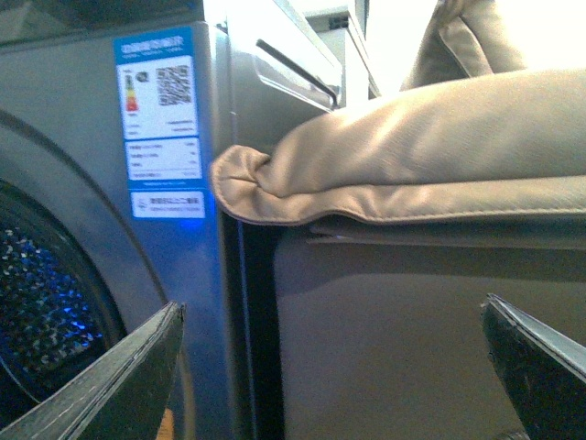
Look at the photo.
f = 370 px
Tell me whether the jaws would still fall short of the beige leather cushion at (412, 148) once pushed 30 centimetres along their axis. No.
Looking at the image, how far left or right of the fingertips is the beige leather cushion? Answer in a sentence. With respect to the gripper tips, the lateral displacement of the beige leather cushion is 6.8 centimetres right.
